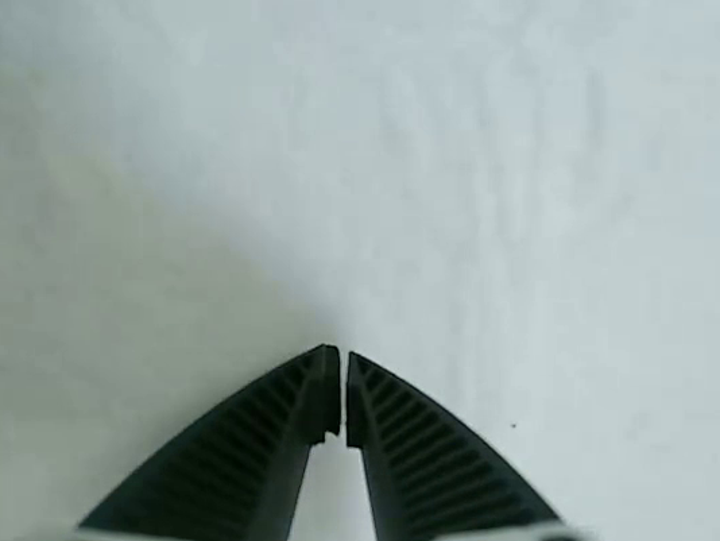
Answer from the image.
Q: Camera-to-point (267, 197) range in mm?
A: 123 mm.
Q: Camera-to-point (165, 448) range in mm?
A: 97 mm.
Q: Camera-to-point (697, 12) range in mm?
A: 124 mm.
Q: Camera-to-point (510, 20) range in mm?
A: 122 mm.
